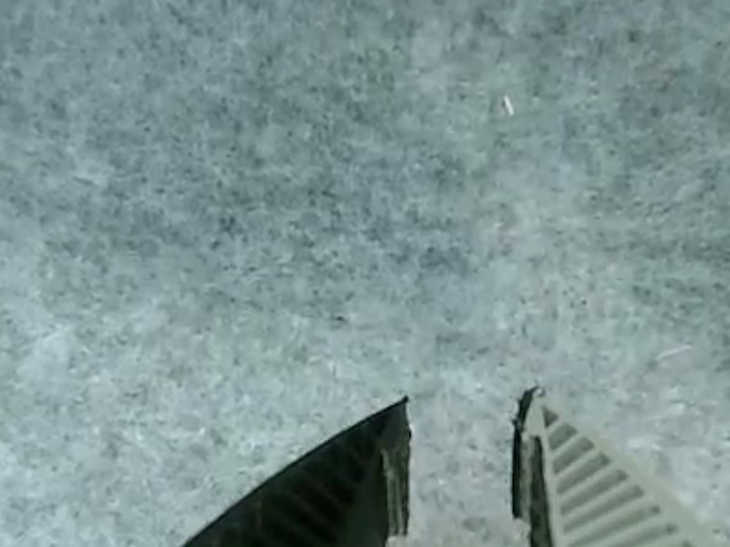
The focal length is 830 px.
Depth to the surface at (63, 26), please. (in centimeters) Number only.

12.9

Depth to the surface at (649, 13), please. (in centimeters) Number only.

11.9

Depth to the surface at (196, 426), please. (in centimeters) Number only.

14.4

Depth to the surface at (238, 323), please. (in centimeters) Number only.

13.8

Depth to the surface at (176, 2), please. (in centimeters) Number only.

12.7

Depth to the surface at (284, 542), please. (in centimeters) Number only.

9.6

